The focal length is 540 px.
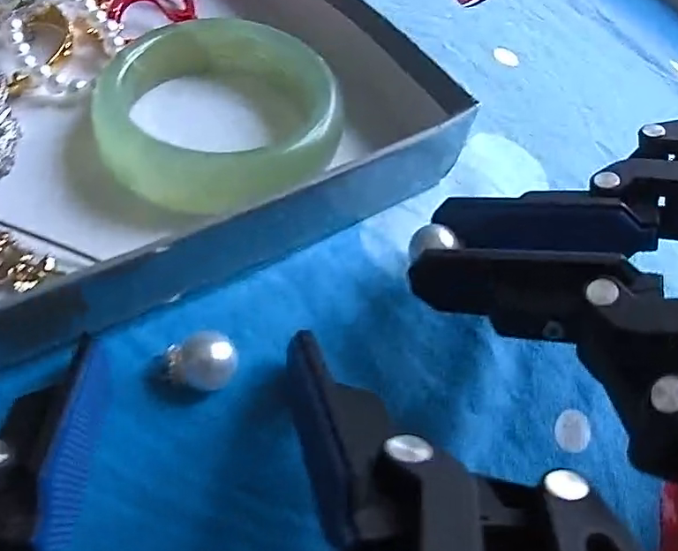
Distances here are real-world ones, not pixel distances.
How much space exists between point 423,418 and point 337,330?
0.106 ft

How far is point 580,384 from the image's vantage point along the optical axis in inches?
5.88

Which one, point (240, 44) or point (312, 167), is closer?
point (312, 167)

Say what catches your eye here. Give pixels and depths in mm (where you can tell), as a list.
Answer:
- green jade bangle [219, 116]
- shallow grey box [290, 213]: 132 mm

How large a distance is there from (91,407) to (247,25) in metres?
0.14

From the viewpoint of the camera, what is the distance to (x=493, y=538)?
0.253 feet

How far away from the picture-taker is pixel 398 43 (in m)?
0.17

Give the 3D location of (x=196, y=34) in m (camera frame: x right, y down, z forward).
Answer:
(-0.046, -0.082, 0.169)

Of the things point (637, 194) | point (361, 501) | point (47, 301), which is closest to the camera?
point (361, 501)

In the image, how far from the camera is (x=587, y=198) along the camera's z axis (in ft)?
0.42

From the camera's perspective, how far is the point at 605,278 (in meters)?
0.10

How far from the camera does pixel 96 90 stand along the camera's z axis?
0.478ft

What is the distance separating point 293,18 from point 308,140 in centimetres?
8.5

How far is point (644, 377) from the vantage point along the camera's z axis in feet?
0.29

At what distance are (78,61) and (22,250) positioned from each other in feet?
0.29

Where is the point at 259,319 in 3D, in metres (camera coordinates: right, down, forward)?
(-0.020, 0.011, 0.140)

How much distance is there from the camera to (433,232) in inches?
5.54

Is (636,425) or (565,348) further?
(565,348)
